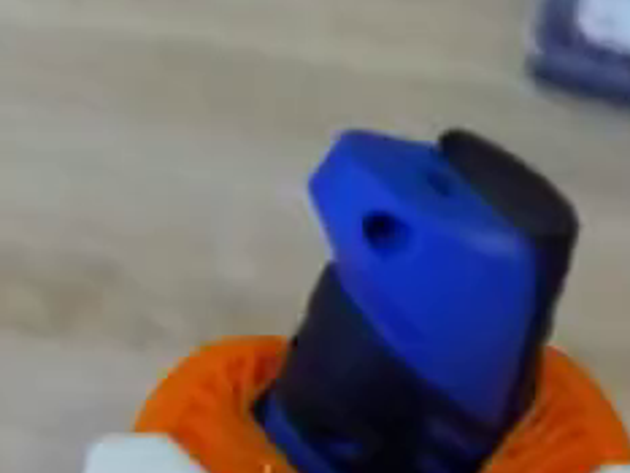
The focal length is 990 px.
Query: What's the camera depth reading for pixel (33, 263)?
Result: 0.520 m
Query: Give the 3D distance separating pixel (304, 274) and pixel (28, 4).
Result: 0.241 m
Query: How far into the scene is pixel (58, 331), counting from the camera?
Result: 0.501 m
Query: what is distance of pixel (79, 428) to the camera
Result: 0.475 m
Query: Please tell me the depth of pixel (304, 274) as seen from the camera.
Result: 0.526 m
